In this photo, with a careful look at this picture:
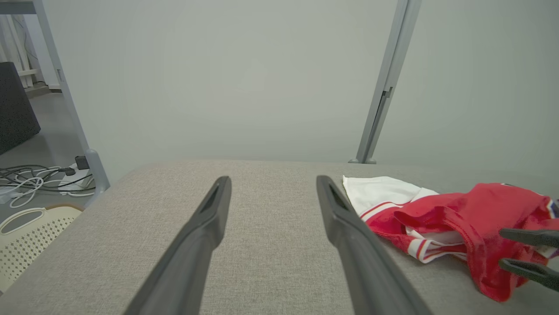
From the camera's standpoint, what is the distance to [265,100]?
2.251ft

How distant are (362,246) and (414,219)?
0.24 meters

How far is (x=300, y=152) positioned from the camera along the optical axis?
78.5 centimetres

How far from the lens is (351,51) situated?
0.63 m

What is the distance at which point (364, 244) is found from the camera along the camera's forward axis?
6.7cm

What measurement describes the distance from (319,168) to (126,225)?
35.4 cm

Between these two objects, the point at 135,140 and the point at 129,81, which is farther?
the point at 135,140

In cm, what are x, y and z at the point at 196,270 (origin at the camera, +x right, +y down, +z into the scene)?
(-2.5, 3.1, 6.4)

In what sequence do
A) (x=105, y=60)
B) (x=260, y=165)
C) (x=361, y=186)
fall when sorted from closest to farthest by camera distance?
1. (x=361, y=186)
2. (x=260, y=165)
3. (x=105, y=60)

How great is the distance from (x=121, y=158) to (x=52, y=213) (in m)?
0.25

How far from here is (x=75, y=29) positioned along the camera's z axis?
21.80 inches

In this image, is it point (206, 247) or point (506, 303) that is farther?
point (506, 303)

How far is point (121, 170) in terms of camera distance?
782mm

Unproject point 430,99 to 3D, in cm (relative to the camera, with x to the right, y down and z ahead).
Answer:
(51.1, -23.0, 71.4)

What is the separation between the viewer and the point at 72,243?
0.27 m

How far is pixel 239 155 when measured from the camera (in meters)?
0.78

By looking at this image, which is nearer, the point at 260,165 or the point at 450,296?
the point at 450,296

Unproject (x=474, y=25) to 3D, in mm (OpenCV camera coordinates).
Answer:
(582, -424, 602)

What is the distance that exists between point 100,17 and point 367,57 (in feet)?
2.48

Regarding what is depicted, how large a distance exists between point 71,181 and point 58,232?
413 millimetres

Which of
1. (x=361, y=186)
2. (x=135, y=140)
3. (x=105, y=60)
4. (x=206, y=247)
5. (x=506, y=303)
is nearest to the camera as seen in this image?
(x=206, y=247)

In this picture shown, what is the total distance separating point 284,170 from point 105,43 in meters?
0.62

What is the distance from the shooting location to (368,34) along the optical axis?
60.9 centimetres
